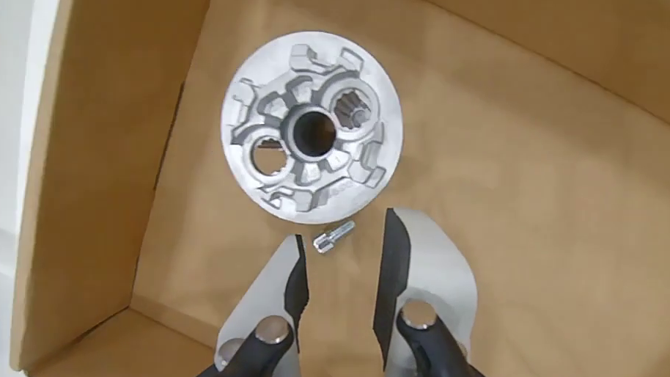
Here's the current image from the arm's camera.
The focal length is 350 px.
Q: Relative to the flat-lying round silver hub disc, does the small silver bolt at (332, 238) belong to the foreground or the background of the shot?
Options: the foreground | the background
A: the background
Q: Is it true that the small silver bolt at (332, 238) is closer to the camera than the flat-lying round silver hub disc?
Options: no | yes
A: no
